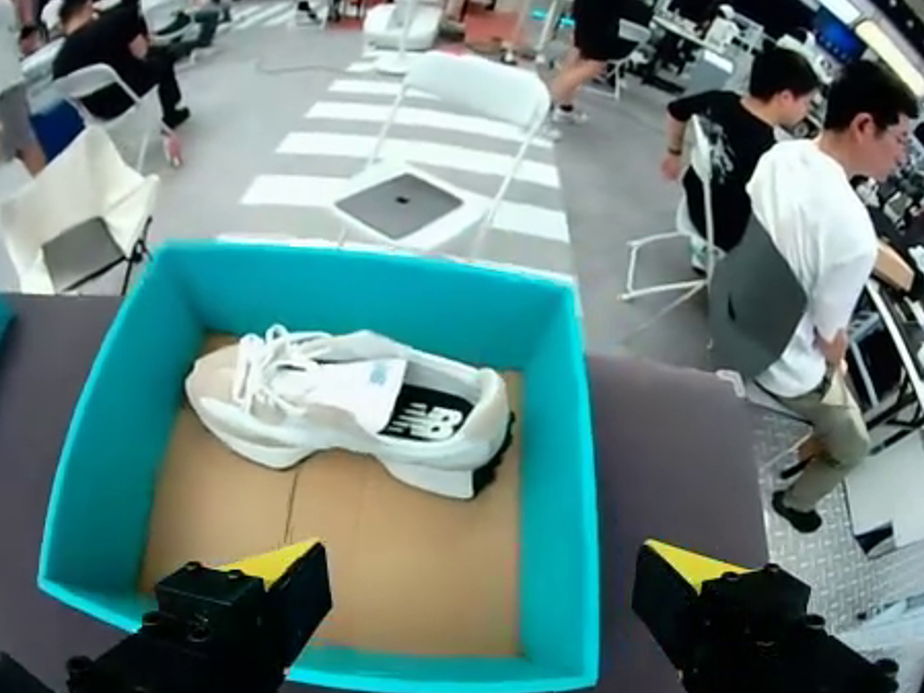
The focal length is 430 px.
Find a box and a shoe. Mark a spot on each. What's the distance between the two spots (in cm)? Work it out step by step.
Box: pixel (562, 500), depth ≈ 29.8 cm
Shoe: pixel (350, 408), depth ≈ 29.3 cm
Offset in the image plane ≈ 16.3 cm
Depth offset = 29.8 − 29.3 = 0.5 cm
Straight-line distance = √(offset in the image plane² + depth offset²) = √(16.3² + 0.5²) = 16.3 cm
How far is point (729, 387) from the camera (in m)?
0.531
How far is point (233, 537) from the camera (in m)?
0.319
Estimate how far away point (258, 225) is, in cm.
153.0
